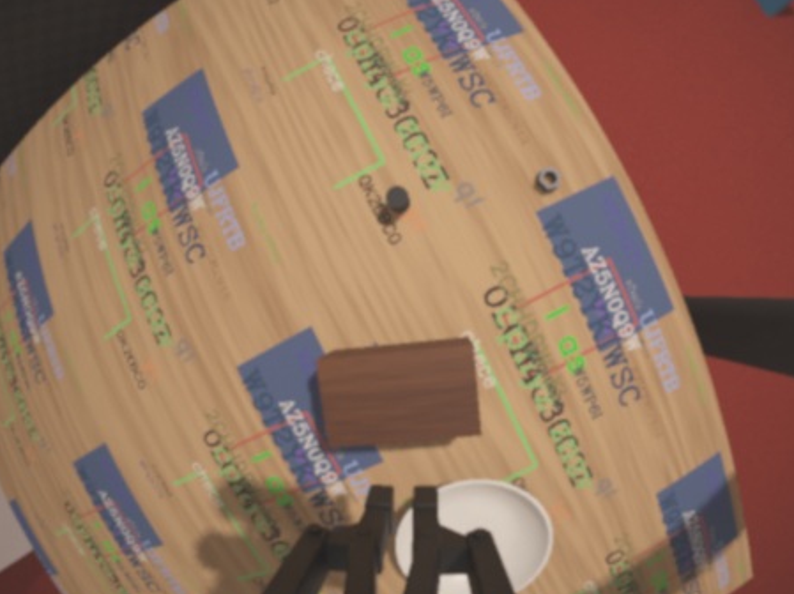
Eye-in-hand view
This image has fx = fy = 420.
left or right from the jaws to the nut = right
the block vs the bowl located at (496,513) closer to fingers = block
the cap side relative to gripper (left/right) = left
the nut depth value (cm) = 30.1
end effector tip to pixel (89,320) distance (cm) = 37.2
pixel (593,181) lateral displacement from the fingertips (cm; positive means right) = +13.8
